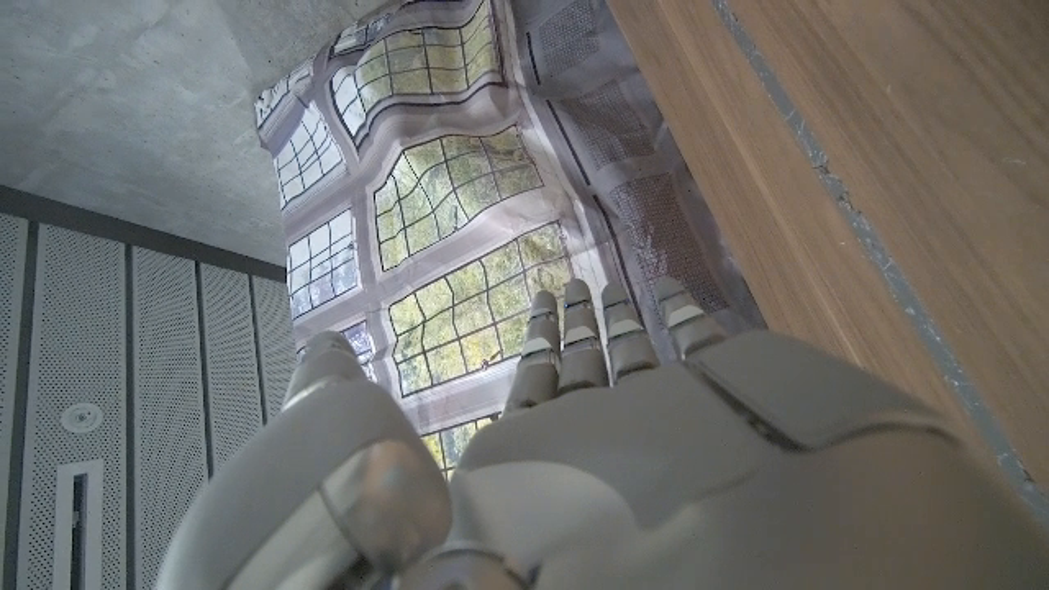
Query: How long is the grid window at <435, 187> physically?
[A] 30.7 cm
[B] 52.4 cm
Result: [A] 30.7 cm
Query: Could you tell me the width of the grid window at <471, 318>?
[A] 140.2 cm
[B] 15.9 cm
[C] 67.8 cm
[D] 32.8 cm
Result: [B] 15.9 cm
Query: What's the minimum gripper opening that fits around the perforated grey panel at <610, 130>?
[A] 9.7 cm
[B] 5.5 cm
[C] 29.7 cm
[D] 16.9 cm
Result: [A] 9.7 cm
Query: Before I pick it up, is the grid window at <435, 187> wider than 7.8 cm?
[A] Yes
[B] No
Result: [A] Yes
